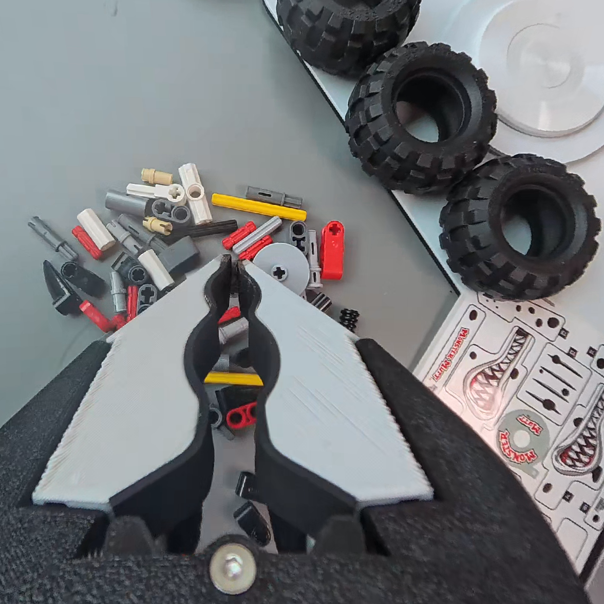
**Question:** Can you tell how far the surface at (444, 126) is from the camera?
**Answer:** In this image, the depth of the surface at (444, 126) is roughly 7.2 inches.

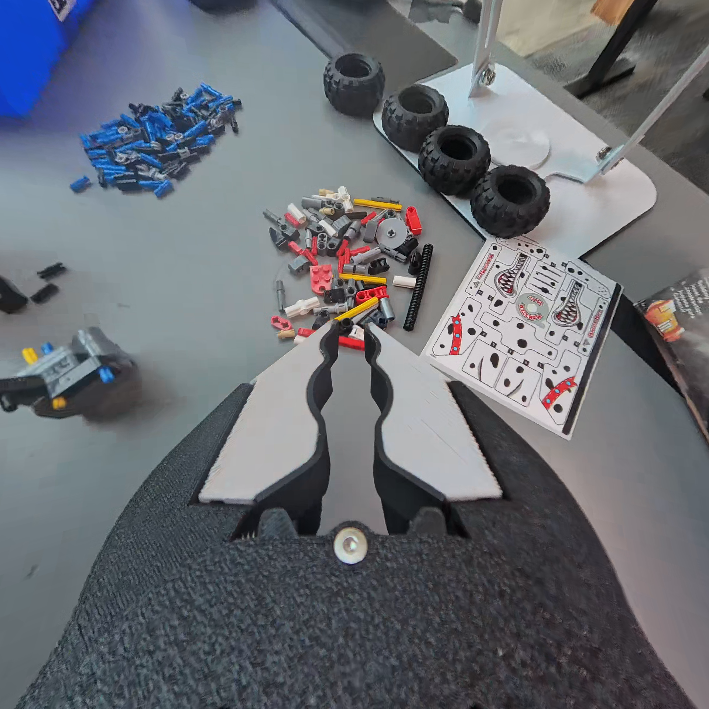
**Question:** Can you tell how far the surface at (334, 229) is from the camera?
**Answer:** In this image, the depth of the surface at (334, 229) is roughly 9.0 inches.

